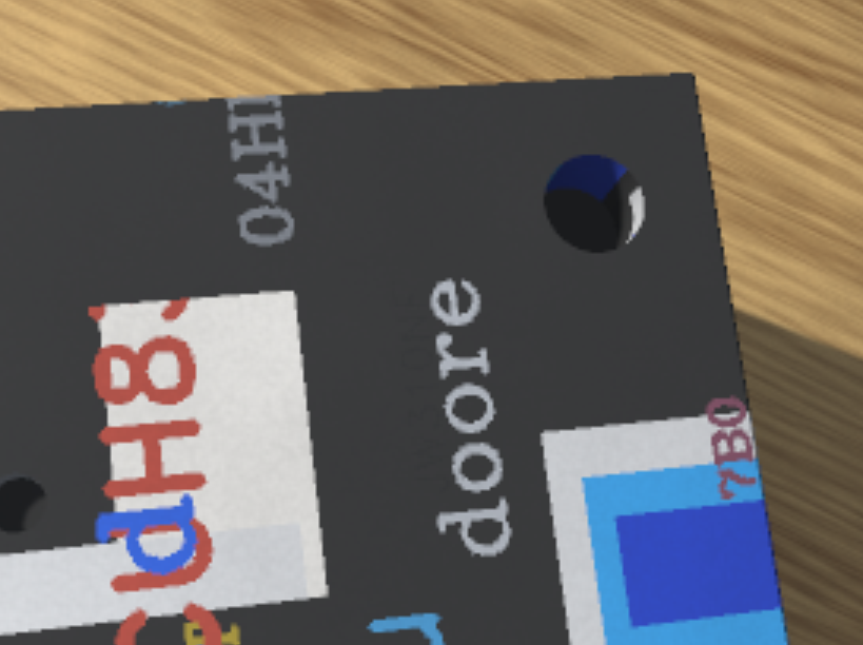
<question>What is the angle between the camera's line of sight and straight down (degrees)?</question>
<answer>around 17 degrees</answer>
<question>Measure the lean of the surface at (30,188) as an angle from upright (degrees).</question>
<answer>around 90 degrees</answer>
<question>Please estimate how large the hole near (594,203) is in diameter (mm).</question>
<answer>around 12 millimeters</answer>
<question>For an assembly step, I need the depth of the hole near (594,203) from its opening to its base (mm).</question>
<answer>around 12 millimeters</answer>
